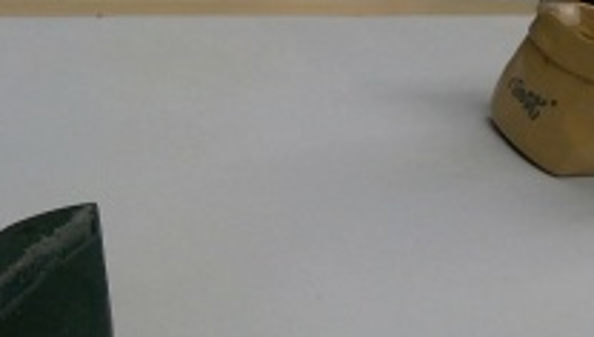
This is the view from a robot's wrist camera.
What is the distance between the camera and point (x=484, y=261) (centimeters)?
26.3
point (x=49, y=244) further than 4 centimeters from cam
yes
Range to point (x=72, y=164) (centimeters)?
26.9
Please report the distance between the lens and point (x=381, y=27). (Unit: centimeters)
49.5
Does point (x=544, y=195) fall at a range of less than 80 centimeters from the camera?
yes
